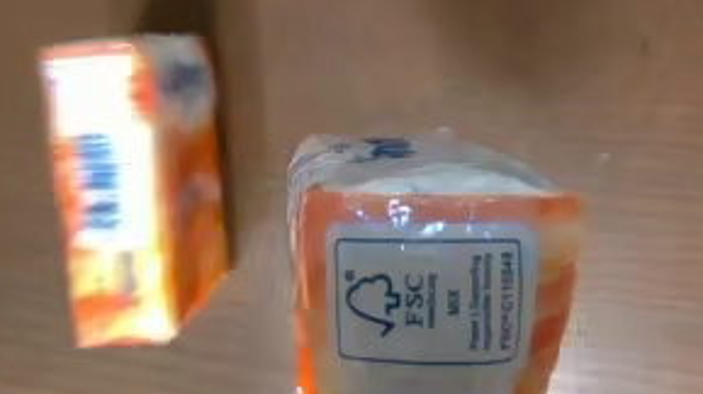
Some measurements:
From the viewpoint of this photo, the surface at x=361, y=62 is 22.8cm away.
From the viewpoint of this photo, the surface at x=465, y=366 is 6.5cm away.
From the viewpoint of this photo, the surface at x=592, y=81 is 21.7cm away.
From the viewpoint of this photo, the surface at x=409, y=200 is 6.5cm away.
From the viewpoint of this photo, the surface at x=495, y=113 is 22.4cm away.
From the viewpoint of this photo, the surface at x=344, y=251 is 6.6cm away.
